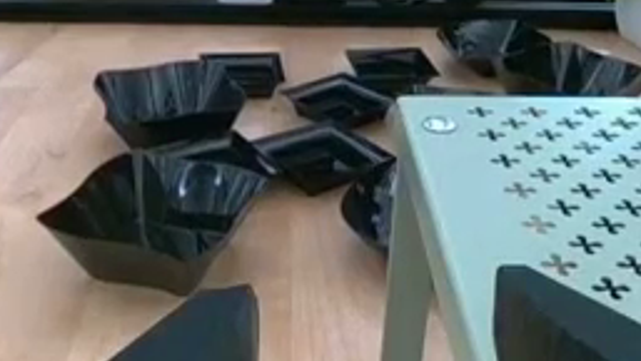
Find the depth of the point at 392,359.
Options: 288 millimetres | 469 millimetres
288 millimetres
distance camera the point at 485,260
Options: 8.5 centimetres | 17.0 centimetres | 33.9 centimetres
17.0 centimetres
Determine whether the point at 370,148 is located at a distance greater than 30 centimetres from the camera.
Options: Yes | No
Yes
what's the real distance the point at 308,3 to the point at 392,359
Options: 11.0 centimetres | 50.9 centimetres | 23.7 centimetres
50.9 centimetres
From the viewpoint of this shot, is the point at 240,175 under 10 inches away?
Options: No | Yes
No
